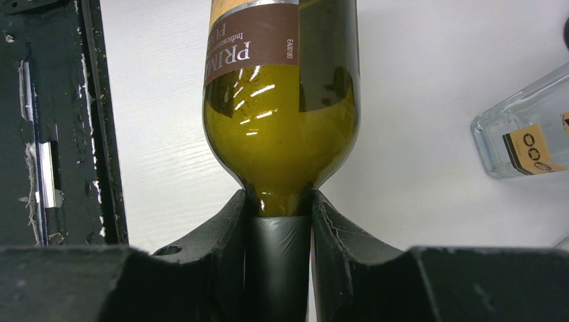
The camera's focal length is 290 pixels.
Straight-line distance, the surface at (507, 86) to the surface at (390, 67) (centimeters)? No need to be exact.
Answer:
11 cm.
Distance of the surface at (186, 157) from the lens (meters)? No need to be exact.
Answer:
0.29 m.
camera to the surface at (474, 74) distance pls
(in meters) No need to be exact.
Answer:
0.28 m.
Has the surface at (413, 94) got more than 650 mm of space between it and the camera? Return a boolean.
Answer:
False
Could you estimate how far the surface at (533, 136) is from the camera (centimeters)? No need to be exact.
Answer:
20 cm.
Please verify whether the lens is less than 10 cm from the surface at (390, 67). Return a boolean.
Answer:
False
